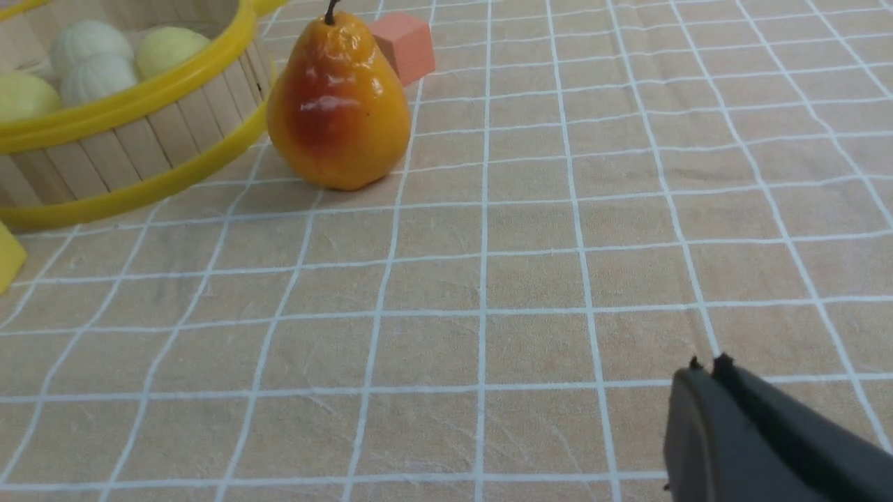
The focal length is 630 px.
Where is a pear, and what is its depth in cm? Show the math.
Location: (339, 119)
Endpoints: (289, 59), (398, 162)
Apparent span = √((398 - 289)² + (162 - 59)²) = 150 px
True span ≈ 7.8 cm
Distance = focal length · true span / apparent span = 630 · 7.8 / 150 = 32.8 cm
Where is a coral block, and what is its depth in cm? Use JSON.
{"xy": [401, 32], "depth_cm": 42.8}
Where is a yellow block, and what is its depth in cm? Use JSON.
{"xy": [14, 255], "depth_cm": 34.4}
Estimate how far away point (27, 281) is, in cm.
34.0
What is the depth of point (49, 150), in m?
0.340
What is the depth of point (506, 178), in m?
0.356
